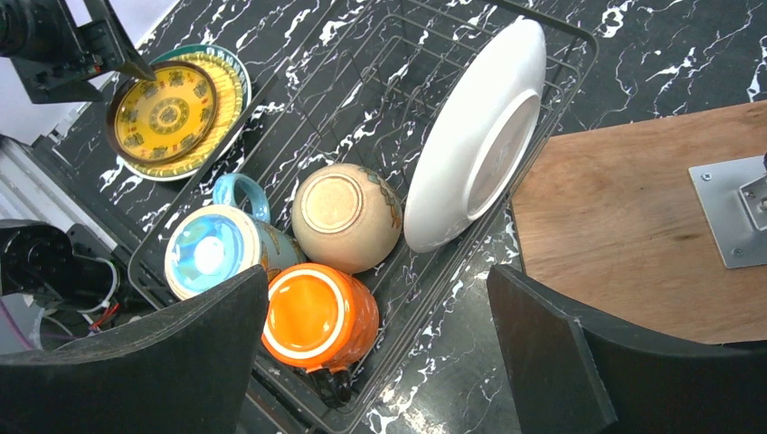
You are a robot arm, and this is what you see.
1. Does going left move the gripper away from the metal bracket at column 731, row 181? True or false?
true
2. To bring the white plate at column 480, row 135 to the orange mug, should the robot move it toward the left or the right side of the image?
left
3. If the robot moves its gripper to the right, does the gripper move toward the brown wooden board at column 616, row 239? True or false?
true
